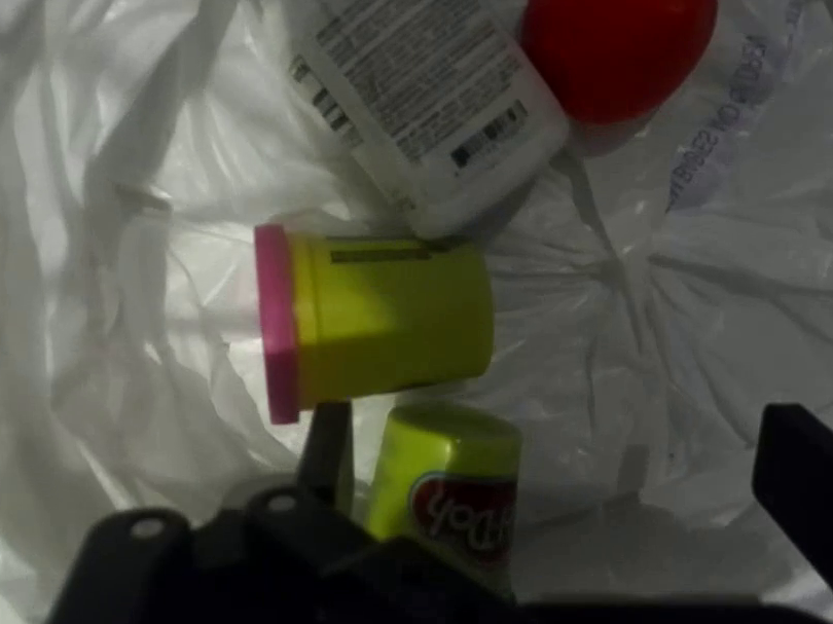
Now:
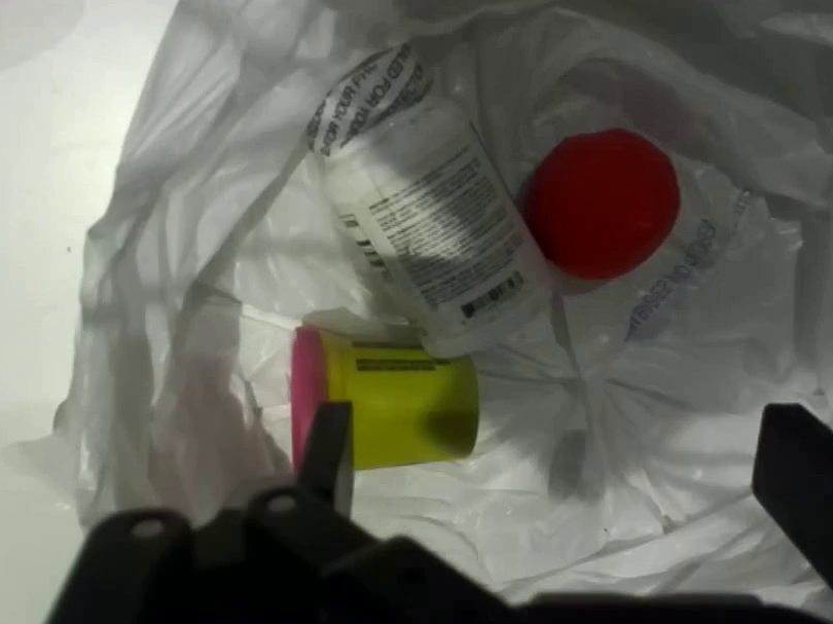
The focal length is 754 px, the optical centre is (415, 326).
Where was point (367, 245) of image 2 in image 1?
[324, 97]
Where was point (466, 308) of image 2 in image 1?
[457, 155]
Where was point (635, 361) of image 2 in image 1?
[681, 237]
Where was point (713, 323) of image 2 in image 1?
[772, 177]
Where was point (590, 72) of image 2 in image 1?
out of view
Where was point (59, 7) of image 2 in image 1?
out of view
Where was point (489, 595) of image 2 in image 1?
on the gripper
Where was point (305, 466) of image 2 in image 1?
on the gripper
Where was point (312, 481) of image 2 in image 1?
on the gripper
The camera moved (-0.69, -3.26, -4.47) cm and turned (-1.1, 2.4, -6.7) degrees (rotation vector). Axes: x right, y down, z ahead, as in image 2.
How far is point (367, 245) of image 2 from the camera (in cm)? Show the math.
Match in image 1: (324, 97)
Lens distortion: small
Corrected for the turn = (324, 97) rotated by (1.1, -2.4, 6.7) degrees = (320, 69)
Parallax in y = 69 − 245 = -176 px
Pixels from centre = 69 − 326 = -257 px
Depth = (focal length × move down − pixels from centre × move ahead) / parallax = (754 × (-3.26) − (-257) × (-4.47)) / (-176) = (-2458.04 − 1148.79) / (-176) = -3606.83 / (-176) = 20.5 cm
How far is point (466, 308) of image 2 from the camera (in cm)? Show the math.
Match in image 1: (457, 155)
Lens distortion: small
Corrected for the turn = (457, 155) rotated by (1.1, -2.4, 6.7) degrees = (446, 144)
Parallax in y = 144 − 308 = -164 px
Pixels from centre = 144 − 326 = -182 px
Depth = (focal length × move down − pixels from centre × move ahead) / parallax = (754 × (-3.26) − (-182) × (-4.47)) / (-164) = (-2458.04 − 813.54) / (-164) = -3271.58 / (-164) = 19.9 cm
